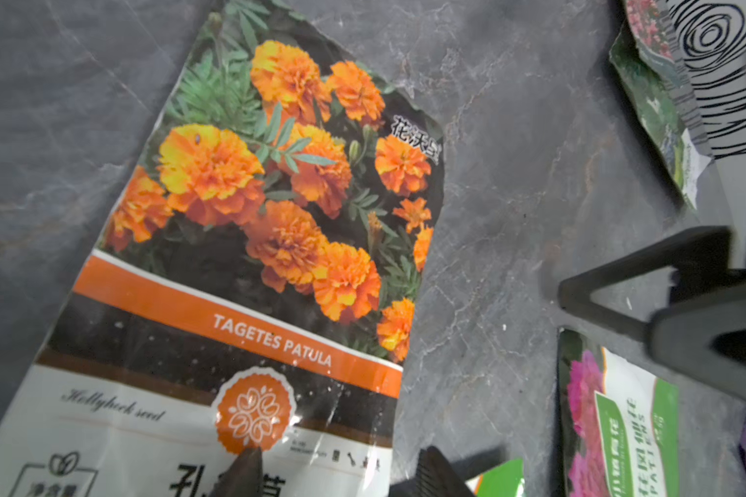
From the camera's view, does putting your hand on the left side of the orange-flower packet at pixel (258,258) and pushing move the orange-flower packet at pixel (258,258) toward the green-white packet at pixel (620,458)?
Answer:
Yes.
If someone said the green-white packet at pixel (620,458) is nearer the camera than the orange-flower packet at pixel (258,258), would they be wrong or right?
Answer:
Wrong.
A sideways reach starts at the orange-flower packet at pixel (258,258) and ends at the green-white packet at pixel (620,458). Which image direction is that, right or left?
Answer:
Right.
